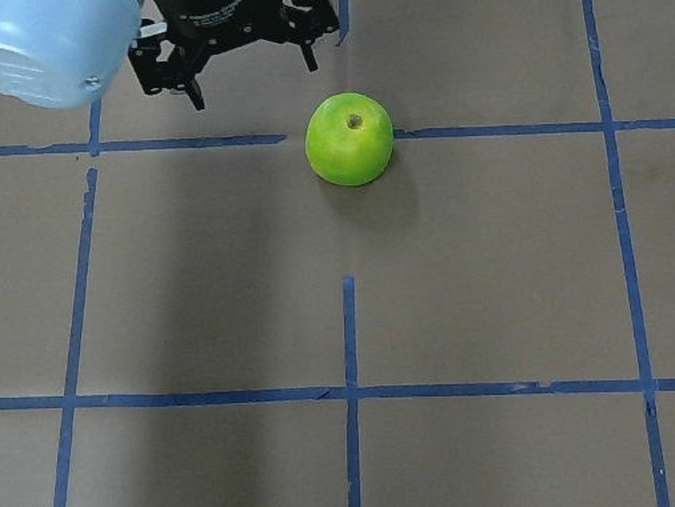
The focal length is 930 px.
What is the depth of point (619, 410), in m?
0.77
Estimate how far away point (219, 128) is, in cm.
89.8
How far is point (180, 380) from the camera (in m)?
0.80
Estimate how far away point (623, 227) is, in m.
0.83
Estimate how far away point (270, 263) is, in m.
0.84
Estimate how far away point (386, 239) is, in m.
0.84
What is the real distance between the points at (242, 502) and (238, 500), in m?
0.004
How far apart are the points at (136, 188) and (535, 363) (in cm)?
39.2
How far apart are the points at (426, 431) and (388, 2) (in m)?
0.42
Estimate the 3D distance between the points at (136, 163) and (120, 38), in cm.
46.1
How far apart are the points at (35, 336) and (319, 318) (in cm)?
25.2
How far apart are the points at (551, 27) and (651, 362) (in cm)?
33.3
